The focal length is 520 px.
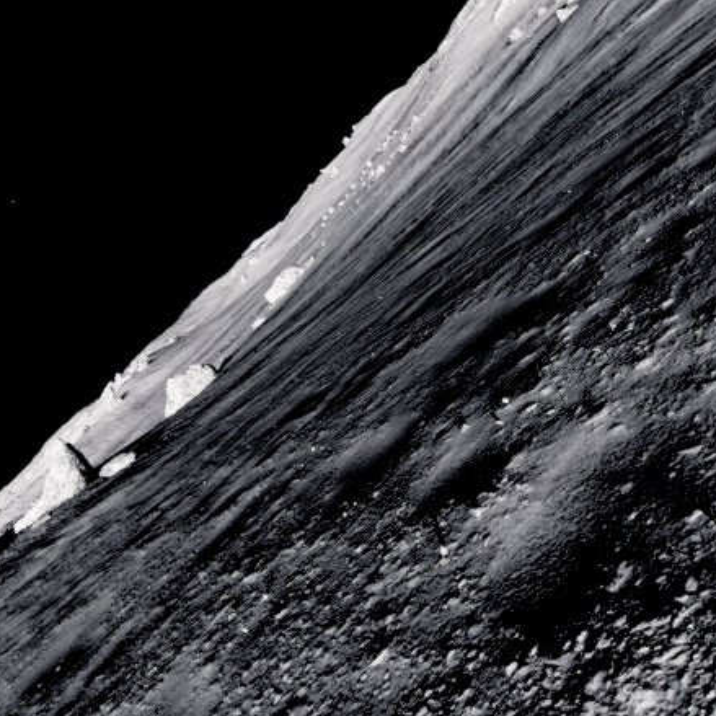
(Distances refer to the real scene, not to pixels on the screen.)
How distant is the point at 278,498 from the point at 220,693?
2198 mm

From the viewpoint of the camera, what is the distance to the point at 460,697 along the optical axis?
1.90 metres

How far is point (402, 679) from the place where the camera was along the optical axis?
2.15 metres

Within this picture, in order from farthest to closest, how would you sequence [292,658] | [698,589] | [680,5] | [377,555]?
[680,5]
[377,555]
[292,658]
[698,589]

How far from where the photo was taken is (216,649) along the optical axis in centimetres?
343

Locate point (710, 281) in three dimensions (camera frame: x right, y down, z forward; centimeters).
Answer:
(188, -42, 294)

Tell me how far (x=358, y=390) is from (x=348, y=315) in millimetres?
7515

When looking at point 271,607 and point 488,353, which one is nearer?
point 271,607

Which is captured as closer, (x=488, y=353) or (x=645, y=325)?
(x=645, y=325)

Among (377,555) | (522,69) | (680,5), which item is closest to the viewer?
(377,555)

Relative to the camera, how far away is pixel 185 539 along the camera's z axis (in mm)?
6299

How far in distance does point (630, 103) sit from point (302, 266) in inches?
2562

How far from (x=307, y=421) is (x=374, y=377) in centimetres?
119

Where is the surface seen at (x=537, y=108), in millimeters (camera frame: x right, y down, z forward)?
(7902, -11179, 23483)

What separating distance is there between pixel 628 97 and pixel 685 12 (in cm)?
707

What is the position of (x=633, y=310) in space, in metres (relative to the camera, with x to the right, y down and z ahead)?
(1.64, -0.29, 3.26)

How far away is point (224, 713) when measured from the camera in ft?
9.16

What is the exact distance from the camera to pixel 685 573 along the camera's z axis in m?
1.72

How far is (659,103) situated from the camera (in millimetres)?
8333

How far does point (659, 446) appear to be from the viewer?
2223mm

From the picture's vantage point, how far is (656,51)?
13691 millimetres

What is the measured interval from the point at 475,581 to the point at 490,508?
43 centimetres

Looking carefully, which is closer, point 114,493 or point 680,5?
point 114,493
